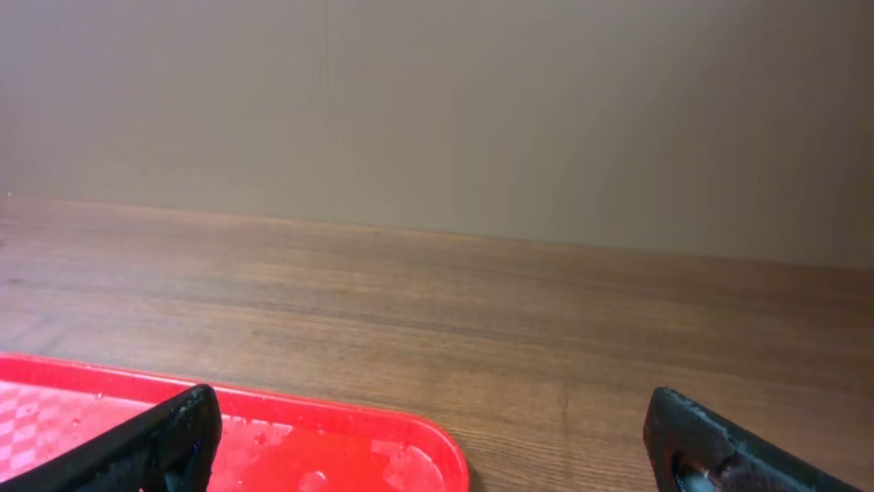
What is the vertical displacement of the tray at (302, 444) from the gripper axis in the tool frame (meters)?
Down 0.176 m

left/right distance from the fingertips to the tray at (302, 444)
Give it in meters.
Left 0.089 m

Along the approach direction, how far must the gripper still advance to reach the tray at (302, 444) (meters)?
~0.142 m

